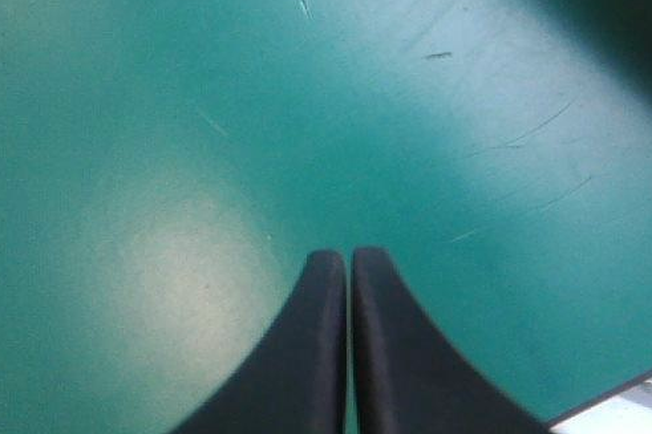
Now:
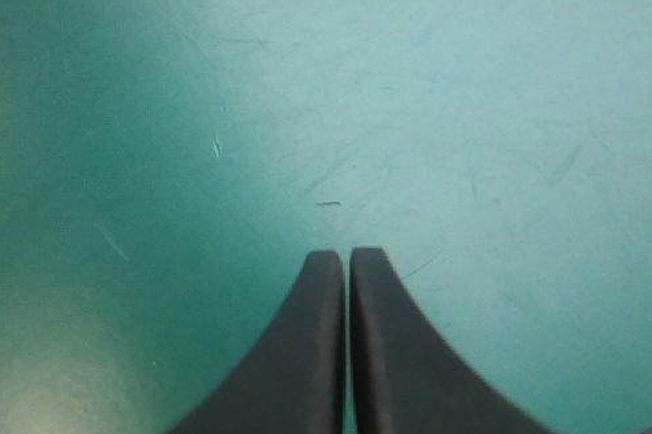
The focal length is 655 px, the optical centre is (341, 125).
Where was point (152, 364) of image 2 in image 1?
[266, 237]
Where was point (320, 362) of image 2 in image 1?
on the gripper
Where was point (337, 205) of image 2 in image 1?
[448, 55]
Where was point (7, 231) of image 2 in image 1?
[101, 114]
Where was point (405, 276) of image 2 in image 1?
[534, 130]
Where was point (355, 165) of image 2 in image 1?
[465, 6]
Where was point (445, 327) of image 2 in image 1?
[584, 182]
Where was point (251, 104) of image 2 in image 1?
out of view
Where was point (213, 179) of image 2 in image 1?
[304, 40]
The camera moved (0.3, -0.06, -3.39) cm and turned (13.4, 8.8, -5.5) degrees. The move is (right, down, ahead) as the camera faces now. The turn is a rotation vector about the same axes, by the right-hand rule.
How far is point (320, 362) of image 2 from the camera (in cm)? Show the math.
In image 1: it moves with the camera, so can't triangulate
Estimated depth ≈ 8.0 cm
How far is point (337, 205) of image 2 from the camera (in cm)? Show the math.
In image 1: (448, 55)
Lens distortion: small
Without the rotation = (448, 55) rotated by (-13.4, -8.8, 5.5) degrees = (345, 215)
Shift in y = 215 - 205 = 10 px
Pixels from centre = 215 - 125 = 90 px
Depth = (focal length · move down - pixels from centre · move ahead) / shift = (655 · (-0.06) - 90 · (-3.39)) / 10 = (-39.3 - (-305.1)) / 10 = 265.8 / 10 = 26.6 cm
